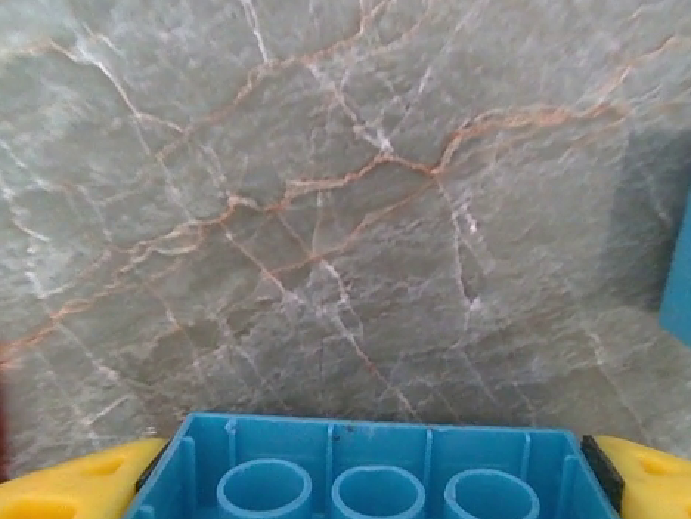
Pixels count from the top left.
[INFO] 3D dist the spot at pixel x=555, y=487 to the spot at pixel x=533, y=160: 2 in.
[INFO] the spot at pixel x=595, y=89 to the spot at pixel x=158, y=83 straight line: 3 in.
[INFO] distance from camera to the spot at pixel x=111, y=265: 4 in.
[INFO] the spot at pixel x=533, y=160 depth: 4 in.
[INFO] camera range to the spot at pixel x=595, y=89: 3 in.
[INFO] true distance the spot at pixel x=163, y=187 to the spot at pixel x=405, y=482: 2 in.
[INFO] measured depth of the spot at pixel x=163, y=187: 4 in.
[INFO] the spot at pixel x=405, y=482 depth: 3 in.
